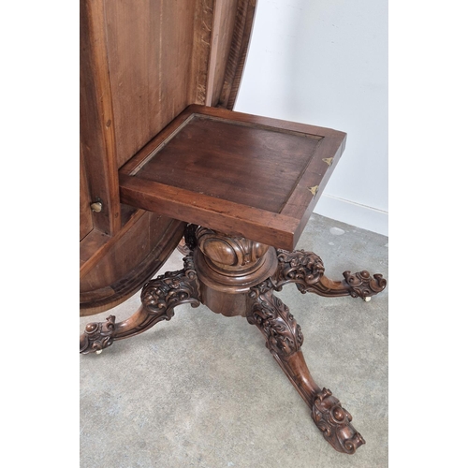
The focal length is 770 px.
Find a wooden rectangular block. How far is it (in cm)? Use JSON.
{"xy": [234, 172], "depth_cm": 149.0}
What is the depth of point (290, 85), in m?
2.14
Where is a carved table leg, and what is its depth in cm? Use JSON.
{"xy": [298, 369], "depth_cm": 177.9}
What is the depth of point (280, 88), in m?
2.16
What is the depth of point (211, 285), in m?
1.74
